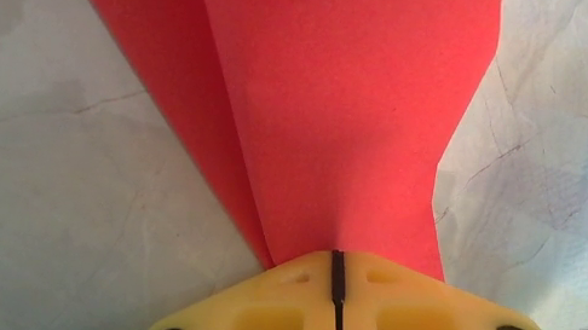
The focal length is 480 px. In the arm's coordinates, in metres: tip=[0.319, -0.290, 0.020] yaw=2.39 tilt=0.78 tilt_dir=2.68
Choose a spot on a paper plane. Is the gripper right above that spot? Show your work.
Paper plane: at (341, 23)
Going straight down, the gripper lands at: (328, 270)
Gap right in the picture ≈ 0.000 m
Gap up in the picture ≈ 0.050 m
Picture right, in the arm's axes = (cos(yaw), sin(yaw)) = (cos(2.39), sin(2.39)) = (-0.731, 0.683)
Picture up, in the arm's axes = (-sin(yaw), cos(yaw)) = (-0.683, -0.731)
Move = gap right × picture right + gap up × picture up = 0.000 × (-0.731, 0.683) + 0.050 × (-0.683, -0.731) = (-0.034, -0.037) m
Target = tip + move = (0.319, -0.290) + (-0.034, -0.037) = (0.285, -0.327) m
Distance to move = √((-0.034)² + (-0.037)²) = 0.050 m
Lined up (within 0.02 m)? 0.050 ≥ 0.02, so no
